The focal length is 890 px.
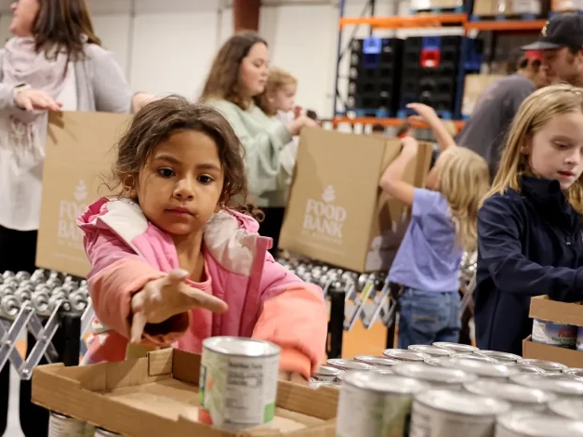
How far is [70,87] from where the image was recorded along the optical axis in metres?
3.19

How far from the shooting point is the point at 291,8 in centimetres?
1345

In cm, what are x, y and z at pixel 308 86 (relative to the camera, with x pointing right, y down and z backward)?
(25, -201, -1348)

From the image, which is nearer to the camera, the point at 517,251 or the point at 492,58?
the point at 517,251

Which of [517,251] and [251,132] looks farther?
[251,132]

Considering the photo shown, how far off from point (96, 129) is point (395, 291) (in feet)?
4.83

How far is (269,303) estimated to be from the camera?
5.07ft

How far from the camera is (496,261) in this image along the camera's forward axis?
2.41m

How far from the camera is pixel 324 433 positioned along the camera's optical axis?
1.10 m

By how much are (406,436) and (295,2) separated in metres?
12.9

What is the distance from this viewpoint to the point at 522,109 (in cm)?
258

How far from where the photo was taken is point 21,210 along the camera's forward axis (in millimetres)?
3180

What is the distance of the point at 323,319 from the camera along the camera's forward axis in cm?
151

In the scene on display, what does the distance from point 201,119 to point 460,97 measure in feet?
21.0

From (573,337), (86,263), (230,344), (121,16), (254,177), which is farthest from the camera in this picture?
(121,16)

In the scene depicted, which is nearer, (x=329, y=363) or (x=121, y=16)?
(x=329, y=363)

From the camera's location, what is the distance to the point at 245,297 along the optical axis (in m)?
1.59

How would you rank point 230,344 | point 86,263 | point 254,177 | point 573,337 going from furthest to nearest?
point 254,177 > point 86,263 > point 573,337 > point 230,344

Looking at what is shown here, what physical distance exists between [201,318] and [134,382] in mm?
263

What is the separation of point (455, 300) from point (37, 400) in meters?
2.85

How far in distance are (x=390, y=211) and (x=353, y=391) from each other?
2.62m

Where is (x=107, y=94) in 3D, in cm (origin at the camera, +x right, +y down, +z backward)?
(-68, -46, -328)

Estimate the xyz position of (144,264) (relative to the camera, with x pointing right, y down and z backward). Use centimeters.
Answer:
(-22, 7, -133)
